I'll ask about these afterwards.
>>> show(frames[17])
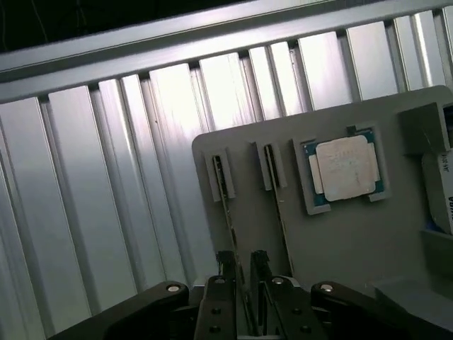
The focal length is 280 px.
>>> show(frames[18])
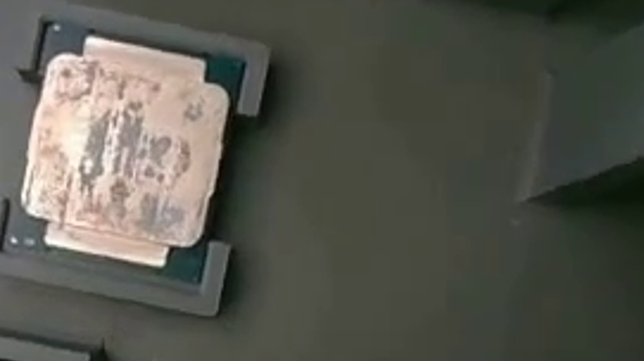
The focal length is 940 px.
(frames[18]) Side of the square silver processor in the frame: left.
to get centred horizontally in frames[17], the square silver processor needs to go left.
